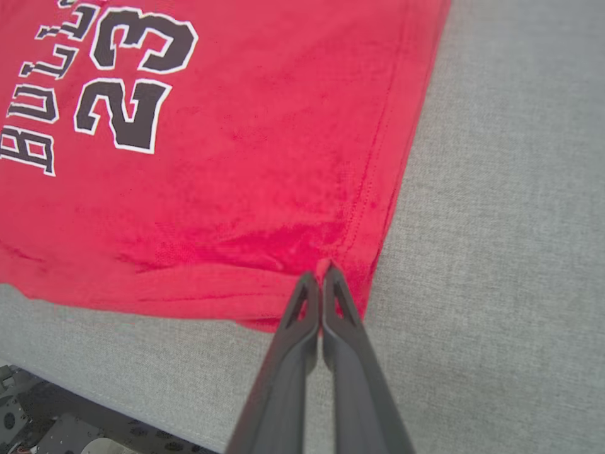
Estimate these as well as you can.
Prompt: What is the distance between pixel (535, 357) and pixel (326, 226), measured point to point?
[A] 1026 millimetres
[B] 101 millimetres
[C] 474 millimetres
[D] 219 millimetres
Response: B

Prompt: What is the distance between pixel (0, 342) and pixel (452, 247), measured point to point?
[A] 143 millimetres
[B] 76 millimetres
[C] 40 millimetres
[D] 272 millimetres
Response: D

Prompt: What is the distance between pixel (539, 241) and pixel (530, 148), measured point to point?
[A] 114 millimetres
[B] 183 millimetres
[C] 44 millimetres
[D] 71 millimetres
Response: C

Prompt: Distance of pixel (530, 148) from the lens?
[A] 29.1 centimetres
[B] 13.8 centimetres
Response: B

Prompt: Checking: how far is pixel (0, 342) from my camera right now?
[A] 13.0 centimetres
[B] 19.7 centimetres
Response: B

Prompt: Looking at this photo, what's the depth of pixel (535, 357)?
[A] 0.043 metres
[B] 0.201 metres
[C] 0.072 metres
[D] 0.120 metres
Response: D

